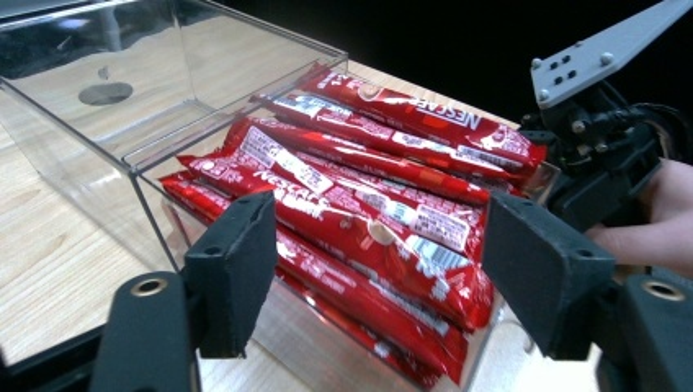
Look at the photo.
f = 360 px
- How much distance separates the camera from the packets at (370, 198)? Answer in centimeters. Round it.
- about 17 cm
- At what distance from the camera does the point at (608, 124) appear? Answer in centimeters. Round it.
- about 19 cm
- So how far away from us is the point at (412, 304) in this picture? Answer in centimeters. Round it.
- about 13 cm
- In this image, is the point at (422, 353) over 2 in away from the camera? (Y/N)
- Y
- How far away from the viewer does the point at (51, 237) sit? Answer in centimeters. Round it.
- about 24 cm
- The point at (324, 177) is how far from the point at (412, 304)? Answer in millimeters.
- about 71 mm
